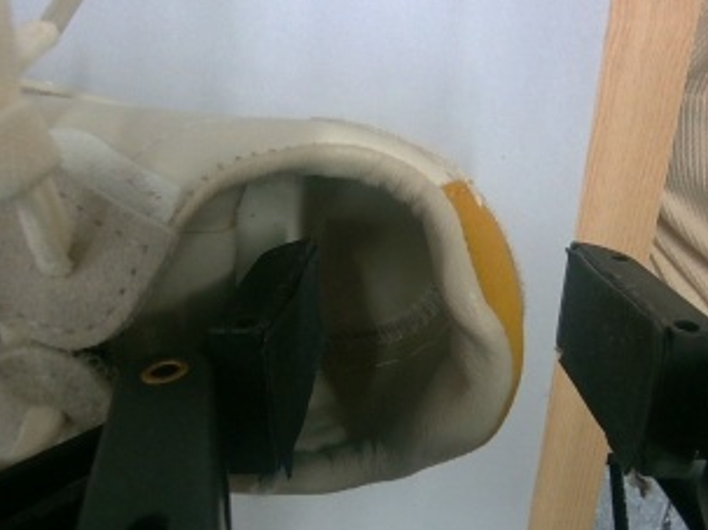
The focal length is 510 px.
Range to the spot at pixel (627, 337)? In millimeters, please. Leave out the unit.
77
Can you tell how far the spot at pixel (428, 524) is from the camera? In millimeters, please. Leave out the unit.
164
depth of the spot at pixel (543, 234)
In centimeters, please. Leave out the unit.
13.9
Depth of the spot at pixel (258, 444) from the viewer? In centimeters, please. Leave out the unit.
7.2
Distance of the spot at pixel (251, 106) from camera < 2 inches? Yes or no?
No
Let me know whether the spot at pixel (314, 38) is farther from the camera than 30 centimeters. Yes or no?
No
